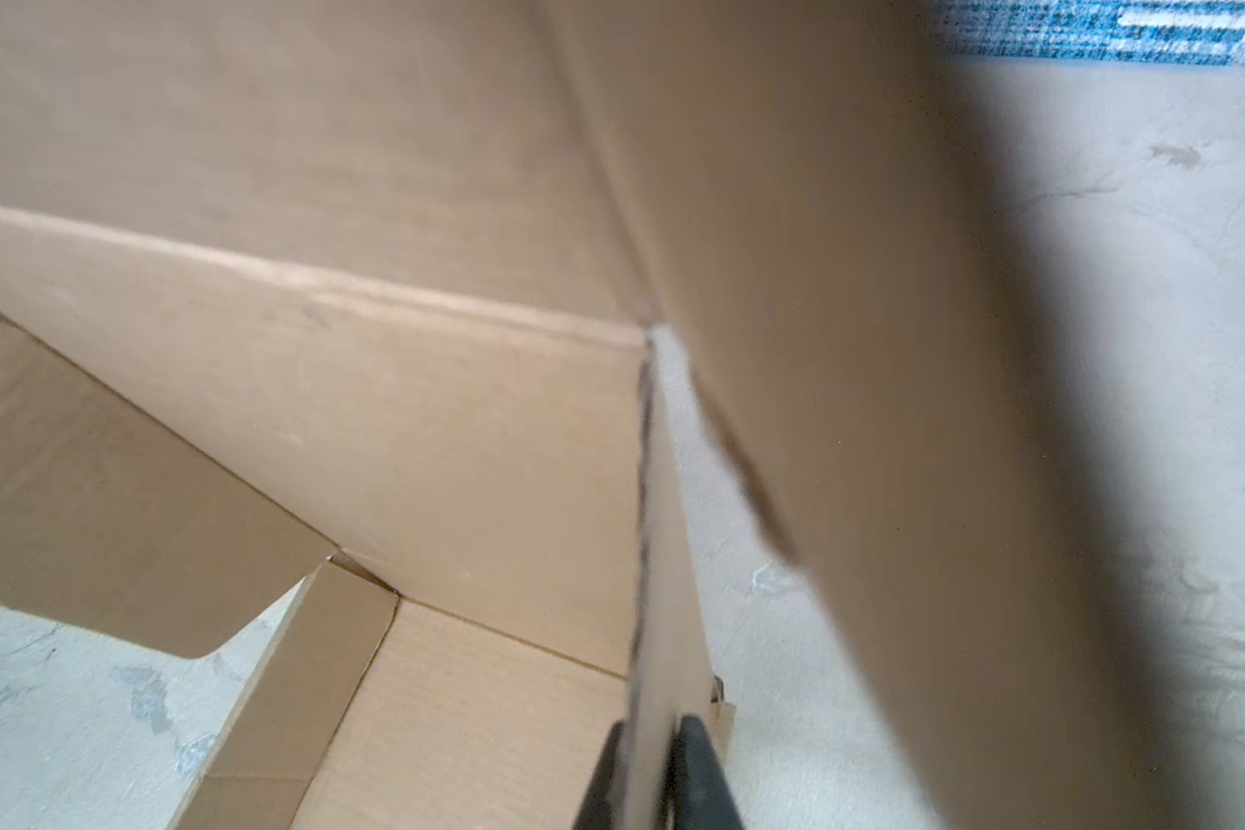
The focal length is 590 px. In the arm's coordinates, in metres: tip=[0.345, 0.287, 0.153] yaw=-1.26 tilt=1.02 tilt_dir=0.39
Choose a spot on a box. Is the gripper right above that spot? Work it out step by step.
Box: pixel (325, 174)
Going straight down, the gripper lands at: (649, 759)
Error right in the image: about -0.023 m
Error up in the image: about 0.045 m
Image right, in the arm's axes = (cos(yaw), sin(yaw)) = (cos(-1.26), sin(-1.26)) = (0.306, -0.952)
Image up, in the arm's axes = (-sin(yaw), cos(yaw)) = (0.952, 0.306)
Move = error right * image right + error up * image up = -0.023 * (0.306, -0.952) + 0.045 * (0.952, 0.306) = (0.036, 0.036) m
New position = tip + move = (0.345, 0.287) + (0.036, 0.036) = (0.381, 0.323) m
Distance to move = sqrt(0.036^2 + 0.036^2) = 0.051 m
Lined up (within 0.02 m)? 0.051 >= 0.02, so no
